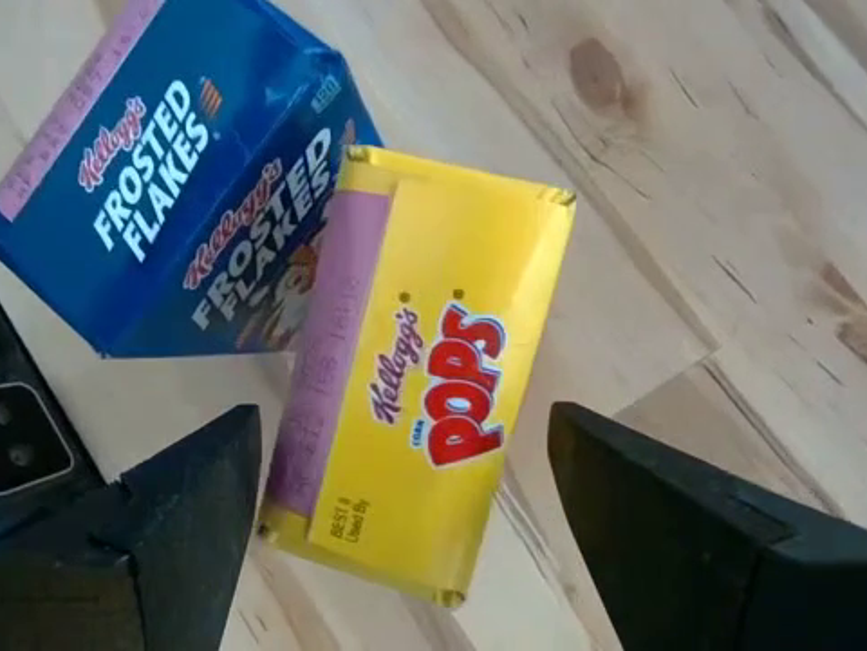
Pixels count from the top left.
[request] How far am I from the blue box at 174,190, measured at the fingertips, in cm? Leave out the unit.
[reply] 6.1
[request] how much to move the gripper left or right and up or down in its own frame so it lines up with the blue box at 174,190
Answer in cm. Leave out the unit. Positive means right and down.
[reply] (-4.3, -4.2)
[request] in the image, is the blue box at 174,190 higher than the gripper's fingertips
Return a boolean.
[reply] True
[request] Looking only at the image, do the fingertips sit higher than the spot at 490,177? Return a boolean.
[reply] False
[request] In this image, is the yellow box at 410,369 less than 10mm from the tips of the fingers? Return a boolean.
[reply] False
